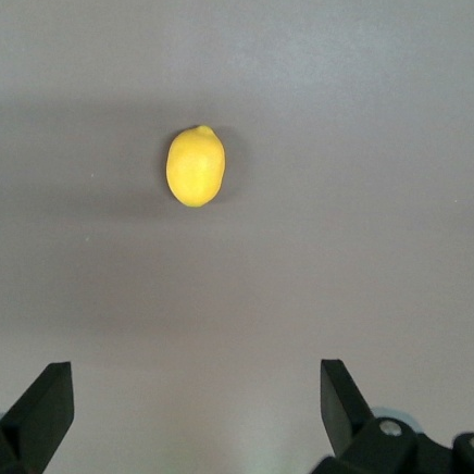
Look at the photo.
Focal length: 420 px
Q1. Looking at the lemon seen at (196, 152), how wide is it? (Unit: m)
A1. 0.063 metres

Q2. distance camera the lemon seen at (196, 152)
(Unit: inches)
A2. 17.6 inches

